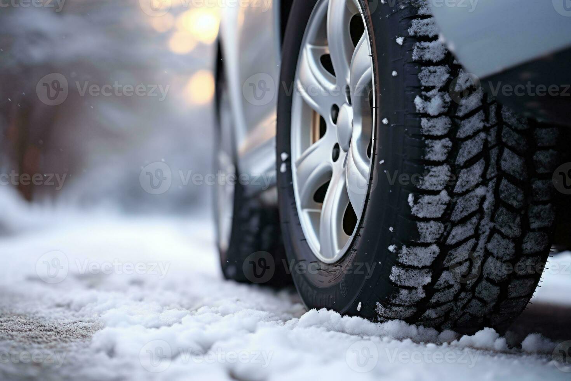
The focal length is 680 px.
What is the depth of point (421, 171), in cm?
100.2
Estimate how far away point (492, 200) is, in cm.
101.8
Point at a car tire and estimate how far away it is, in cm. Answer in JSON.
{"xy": [242, 212], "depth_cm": 171.2}
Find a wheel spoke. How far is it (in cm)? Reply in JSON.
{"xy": [361, 87], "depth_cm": 113.1}
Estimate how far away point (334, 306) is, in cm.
113.7
